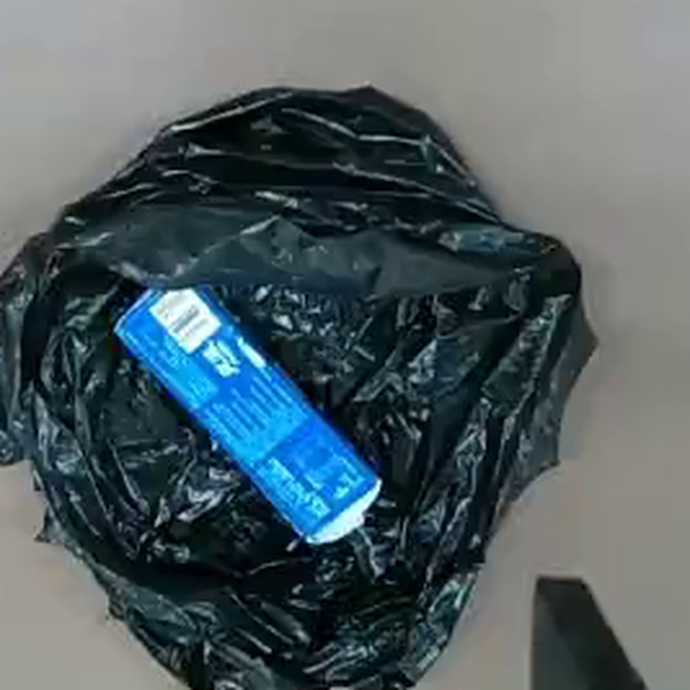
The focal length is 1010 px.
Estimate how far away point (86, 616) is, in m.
0.676
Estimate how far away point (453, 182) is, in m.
0.589
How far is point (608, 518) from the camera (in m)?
0.667
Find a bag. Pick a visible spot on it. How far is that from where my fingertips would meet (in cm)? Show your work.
Where the fingertips would meet: at (243, 593), depth ~ 15.6 cm
Bag: at (422, 329), depth ~ 62.9 cm
Ahead = object depth - fingertip depth = 62.9 - 15.6 = 47.3 cm
Right of the fingertips ~ 8.7 cm
Down from the fingertips ~ -1.2 cm
Straight-line distance = sqrt(ahead**2 + right**2 + down**2) = sqrt(47.3**2 + 8.7**2 + (-1.2)**2) = 48.1 cm
